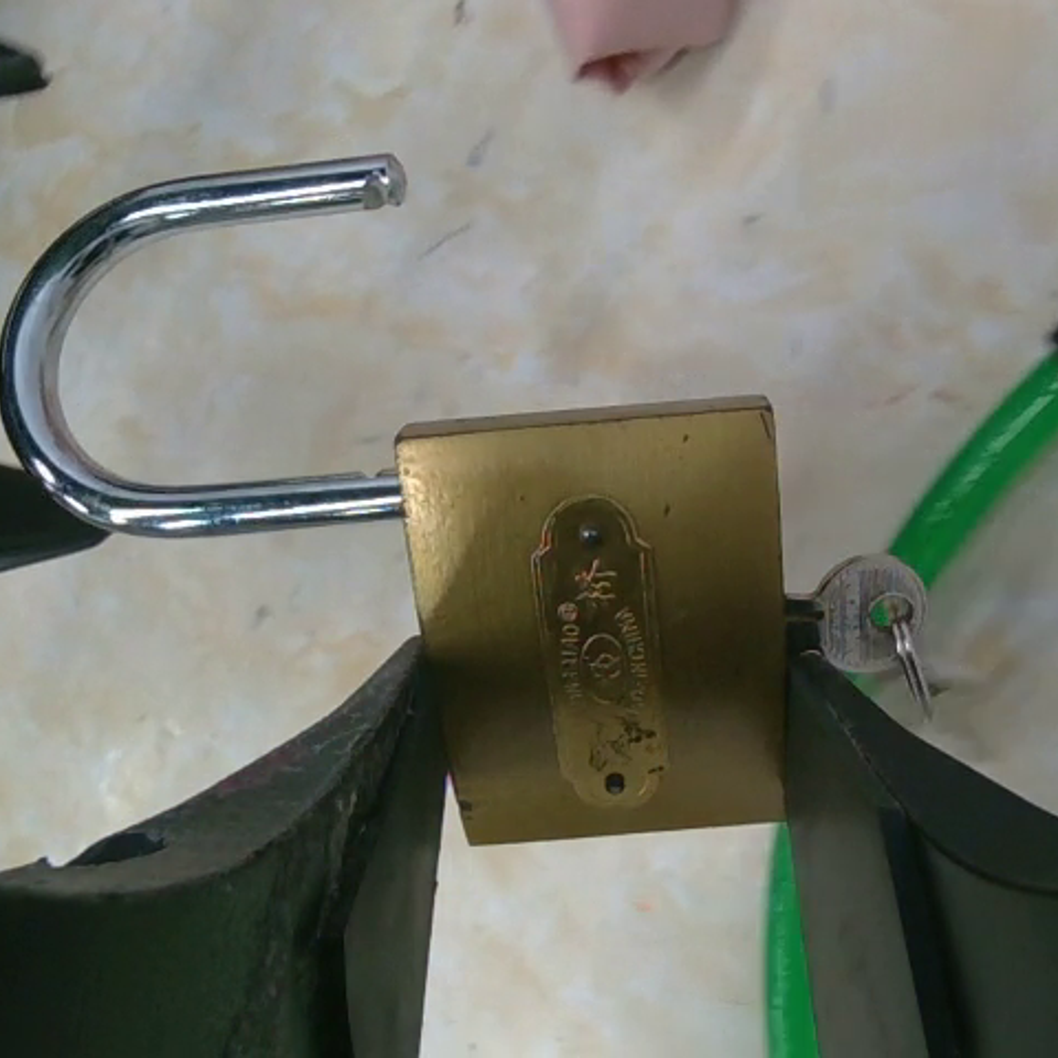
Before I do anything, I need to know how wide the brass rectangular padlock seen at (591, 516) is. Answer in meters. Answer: 0.050 meters
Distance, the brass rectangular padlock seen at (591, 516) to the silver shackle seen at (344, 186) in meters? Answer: 0.060 meters
